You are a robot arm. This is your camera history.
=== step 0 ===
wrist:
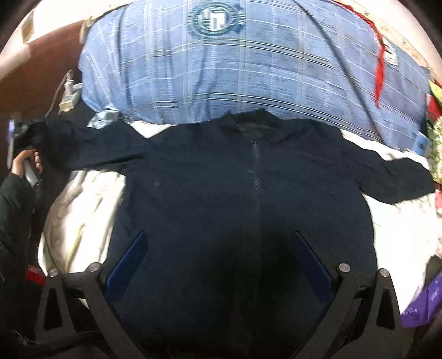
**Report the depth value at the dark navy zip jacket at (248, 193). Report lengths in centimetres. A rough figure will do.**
28 centimeters.

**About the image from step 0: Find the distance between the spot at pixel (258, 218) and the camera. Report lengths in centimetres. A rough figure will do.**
26 centimeters.

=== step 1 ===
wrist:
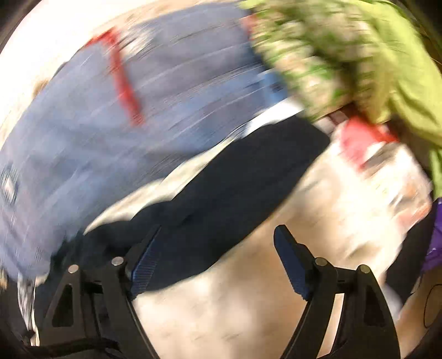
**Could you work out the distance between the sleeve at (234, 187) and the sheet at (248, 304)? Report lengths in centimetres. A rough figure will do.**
16 centimeters.

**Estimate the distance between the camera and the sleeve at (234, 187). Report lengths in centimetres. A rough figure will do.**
25 centimeters.

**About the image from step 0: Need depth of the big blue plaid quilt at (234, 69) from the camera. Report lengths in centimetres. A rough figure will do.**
38 centimeters.

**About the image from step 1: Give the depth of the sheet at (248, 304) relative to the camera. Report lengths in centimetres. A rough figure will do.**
16 centimeters.

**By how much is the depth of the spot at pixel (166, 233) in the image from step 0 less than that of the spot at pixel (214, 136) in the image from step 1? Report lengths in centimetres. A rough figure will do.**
15 centimeters.

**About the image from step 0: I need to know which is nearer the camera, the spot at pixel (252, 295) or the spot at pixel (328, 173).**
The spot at pixel (252, 295).

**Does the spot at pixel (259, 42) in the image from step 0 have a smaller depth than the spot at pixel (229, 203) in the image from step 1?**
No.

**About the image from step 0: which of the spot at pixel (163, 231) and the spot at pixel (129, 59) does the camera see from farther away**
The spot at pixel (129, 59).

